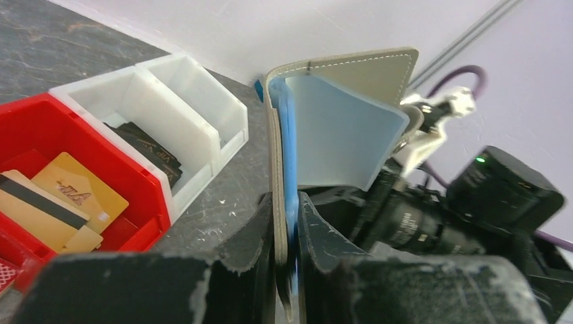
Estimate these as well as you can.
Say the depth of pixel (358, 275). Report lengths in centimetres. approx. 3.5 centimetres
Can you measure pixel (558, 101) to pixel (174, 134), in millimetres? approx. 836 millimetres
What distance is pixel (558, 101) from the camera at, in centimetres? approx. 67.4 centimetres
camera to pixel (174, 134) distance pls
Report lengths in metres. approx. 0.413 metres
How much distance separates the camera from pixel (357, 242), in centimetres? approx. 25.2 centimetres
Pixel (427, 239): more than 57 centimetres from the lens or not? no
